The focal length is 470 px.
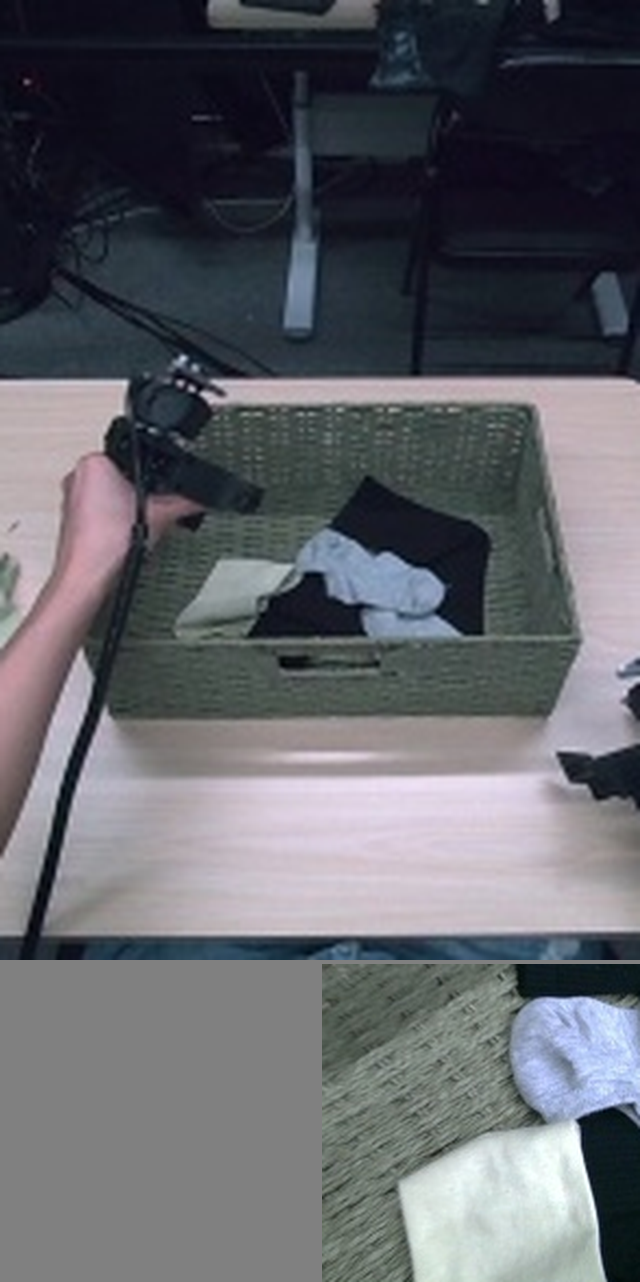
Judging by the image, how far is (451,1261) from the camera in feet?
0.66

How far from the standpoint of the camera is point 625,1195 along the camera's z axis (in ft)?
0.72

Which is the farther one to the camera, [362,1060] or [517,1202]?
[362,1060]

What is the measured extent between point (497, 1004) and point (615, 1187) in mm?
105

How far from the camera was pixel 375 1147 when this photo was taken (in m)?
0.22

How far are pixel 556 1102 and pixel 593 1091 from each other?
0.02 m

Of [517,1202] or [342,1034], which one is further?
[342,1034]

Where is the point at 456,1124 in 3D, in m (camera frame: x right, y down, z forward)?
(-0.013, 0.000, 0.227)

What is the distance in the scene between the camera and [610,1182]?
0.22 metres

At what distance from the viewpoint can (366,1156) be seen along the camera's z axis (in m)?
0.22

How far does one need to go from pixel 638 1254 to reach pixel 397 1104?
12.5cm

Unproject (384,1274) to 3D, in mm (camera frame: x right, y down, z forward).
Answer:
(-43, 66, 208)

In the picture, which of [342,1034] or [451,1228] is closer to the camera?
[451,1228]

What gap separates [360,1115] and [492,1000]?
90 mm

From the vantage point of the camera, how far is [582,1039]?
22.3 centimetres

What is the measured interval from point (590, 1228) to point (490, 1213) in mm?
42

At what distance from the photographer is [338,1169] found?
21.3 cm

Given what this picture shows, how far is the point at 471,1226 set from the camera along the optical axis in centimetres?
20.4

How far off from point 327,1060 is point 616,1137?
13.9 cm

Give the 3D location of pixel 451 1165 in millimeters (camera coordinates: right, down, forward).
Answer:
(-14, 18, 208)

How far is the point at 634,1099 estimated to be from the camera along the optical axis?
216 millimetres
